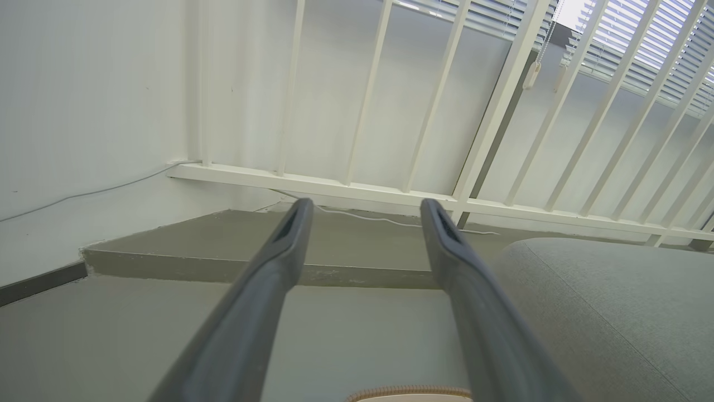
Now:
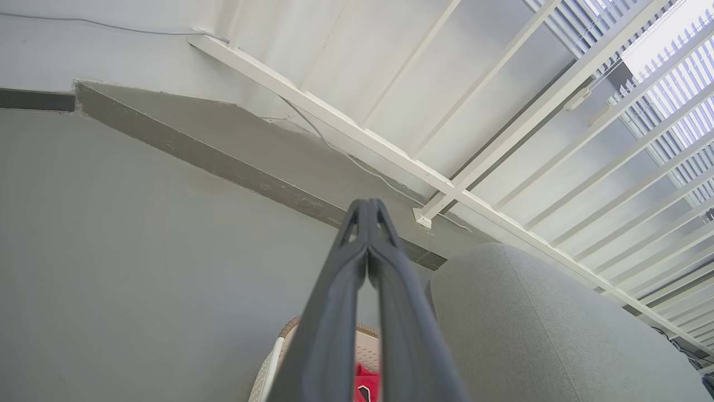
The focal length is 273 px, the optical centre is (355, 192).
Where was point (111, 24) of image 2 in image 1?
[96, 190]
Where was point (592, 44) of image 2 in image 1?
[519, 24]
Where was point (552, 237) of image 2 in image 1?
[579, 206]
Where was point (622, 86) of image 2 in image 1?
[567, 45]
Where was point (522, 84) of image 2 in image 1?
[476, 82]
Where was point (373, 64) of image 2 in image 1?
[336, 124]
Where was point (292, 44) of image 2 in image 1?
[259, 138]
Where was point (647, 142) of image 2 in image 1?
[618, 81]
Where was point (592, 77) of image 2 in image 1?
[534, 50]
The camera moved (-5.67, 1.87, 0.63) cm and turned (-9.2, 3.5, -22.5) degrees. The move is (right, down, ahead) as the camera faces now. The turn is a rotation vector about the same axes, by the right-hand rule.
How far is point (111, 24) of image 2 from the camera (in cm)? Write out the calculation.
Same point in image 1: (96, 190)
Lens distortion: too large to triangulate
Depth ≈ 50.6 cm
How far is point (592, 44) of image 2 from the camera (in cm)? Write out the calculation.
Same point in image 1: (519, 24)
Lens distortion: too large to triangulate
Depth ≈ 70.6 cm
